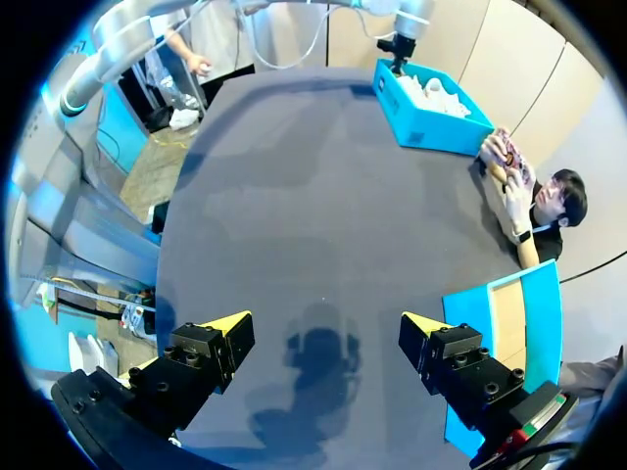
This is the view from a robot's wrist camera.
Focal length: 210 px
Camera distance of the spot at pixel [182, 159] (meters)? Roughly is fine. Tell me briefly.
Looking through the camera, the spot at pixel [182, 159] is about 1.48 m away.

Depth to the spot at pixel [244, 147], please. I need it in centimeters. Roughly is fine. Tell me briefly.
The z-distance from the camera to the spot at pixel [244, 147] is 50 cm.

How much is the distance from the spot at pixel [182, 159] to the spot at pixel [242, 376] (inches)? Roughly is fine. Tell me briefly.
Going straight from the spot at pixel [182, 159] to the spot at pixel [242, 376] covers 77 in.

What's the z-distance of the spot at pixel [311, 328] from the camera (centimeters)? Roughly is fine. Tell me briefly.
From the lens, the spot at pixel [311, 328] is about 35 cm away.

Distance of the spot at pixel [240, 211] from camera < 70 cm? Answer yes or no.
Yes

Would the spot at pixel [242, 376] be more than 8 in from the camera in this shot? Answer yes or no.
Yes

